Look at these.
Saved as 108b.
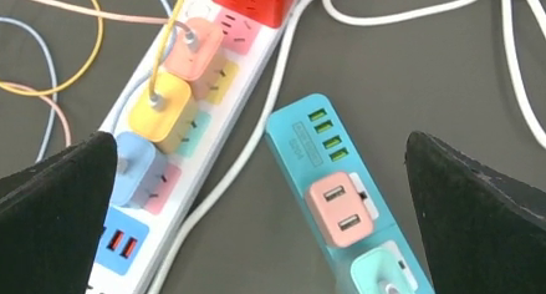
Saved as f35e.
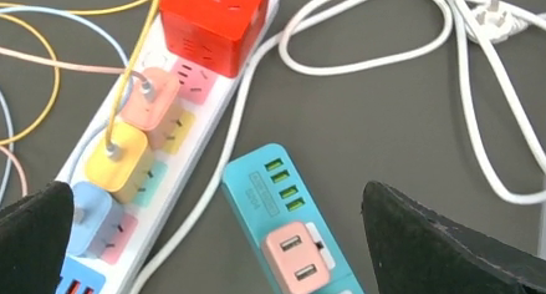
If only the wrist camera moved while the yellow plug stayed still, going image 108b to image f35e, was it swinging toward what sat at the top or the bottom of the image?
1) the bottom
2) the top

2)

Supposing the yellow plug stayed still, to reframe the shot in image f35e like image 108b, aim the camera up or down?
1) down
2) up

1)

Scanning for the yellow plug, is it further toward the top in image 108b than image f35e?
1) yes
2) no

1)

